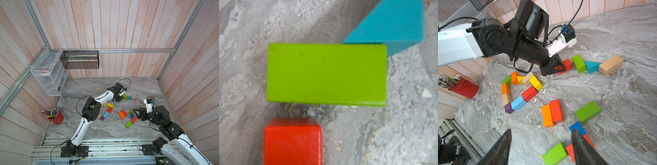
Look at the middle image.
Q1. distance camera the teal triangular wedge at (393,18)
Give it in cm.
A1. 9.1 cm

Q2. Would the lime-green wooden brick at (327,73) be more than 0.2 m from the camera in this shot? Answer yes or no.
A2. no

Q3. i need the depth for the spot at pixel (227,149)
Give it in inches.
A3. 3.8 in

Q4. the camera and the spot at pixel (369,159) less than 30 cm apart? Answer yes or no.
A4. yes

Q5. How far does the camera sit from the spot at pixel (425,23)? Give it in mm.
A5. 122 mm

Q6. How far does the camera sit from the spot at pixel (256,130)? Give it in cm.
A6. 10.1 cm

